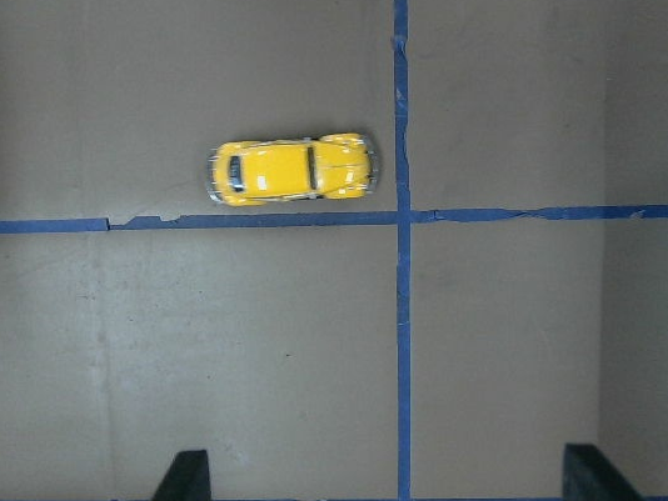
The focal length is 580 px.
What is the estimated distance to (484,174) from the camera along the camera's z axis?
0.445 metres

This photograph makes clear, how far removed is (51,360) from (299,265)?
0.219 m

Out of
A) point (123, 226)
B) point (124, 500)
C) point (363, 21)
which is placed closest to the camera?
point (363, 21)

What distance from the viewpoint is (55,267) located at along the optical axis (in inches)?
18.41

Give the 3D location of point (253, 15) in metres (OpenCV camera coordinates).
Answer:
(-0.060, -0.176, 0.435)

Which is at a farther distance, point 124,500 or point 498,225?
point 124,500

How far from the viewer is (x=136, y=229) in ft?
1.513

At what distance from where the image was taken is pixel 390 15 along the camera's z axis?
0.431 metres

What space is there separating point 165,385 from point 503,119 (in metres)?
0.341

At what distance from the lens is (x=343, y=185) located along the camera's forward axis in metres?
0.431

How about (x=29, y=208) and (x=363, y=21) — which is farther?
(x=29, y=208)

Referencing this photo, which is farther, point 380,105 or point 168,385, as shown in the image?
point 168,385

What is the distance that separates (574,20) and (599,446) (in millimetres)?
335

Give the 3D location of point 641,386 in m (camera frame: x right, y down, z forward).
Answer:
(0.246, 0.109, 0.463)

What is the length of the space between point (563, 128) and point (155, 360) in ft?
1.209

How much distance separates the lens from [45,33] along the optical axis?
442mm

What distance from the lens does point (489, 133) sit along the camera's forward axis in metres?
0.440

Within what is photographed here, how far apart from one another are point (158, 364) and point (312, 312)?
0.133 metres

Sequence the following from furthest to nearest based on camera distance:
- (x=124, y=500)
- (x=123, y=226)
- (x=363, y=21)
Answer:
(x=124, y=500)
(x=123, y=226)
(x=363, y=21)

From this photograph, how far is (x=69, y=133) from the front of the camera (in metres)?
0.452

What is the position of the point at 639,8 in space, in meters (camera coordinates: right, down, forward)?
(0.224, -0.178, 0.423)

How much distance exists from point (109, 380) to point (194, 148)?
203 mm

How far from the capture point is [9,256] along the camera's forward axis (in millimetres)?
468
